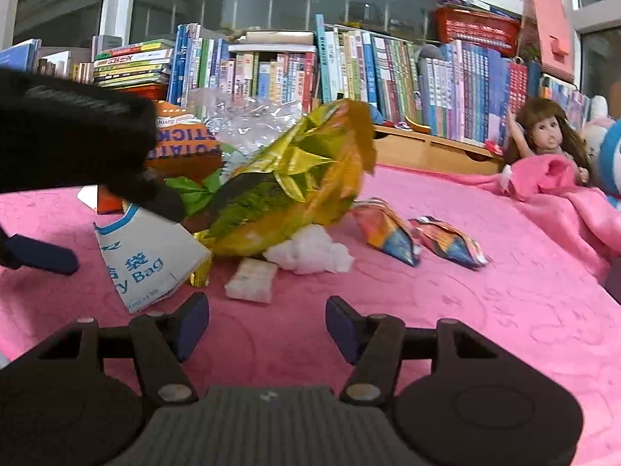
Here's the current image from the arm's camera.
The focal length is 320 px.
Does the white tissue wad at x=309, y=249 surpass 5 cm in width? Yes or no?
no
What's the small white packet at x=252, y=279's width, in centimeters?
2.5
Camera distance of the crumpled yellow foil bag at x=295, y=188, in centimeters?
18.8
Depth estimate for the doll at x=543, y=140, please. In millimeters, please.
428
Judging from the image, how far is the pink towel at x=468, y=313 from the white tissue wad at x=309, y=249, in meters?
0.120
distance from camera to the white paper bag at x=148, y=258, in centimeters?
20.2
